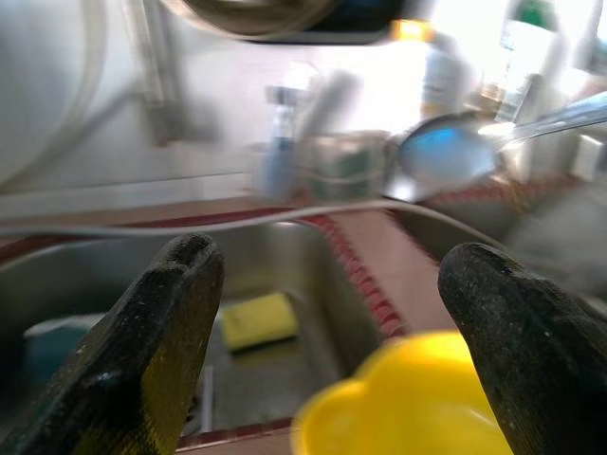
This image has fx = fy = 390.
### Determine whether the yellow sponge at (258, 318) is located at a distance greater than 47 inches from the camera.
Nope

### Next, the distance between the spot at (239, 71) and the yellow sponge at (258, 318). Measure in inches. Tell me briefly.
About 13.1 inches.

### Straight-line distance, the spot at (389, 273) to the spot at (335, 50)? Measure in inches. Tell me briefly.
Best guess: 13.2 inches.

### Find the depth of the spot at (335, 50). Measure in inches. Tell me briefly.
Estimated at 20.8 inches.

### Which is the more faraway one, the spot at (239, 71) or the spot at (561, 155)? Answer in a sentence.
I'd go with the spot at (561, 155).

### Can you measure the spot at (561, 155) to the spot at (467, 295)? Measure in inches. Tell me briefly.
Around 25.2 inches, point to point.

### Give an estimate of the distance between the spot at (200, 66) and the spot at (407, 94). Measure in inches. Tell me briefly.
Around 10.6 inches, point to point.

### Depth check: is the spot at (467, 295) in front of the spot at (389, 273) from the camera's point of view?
Yep

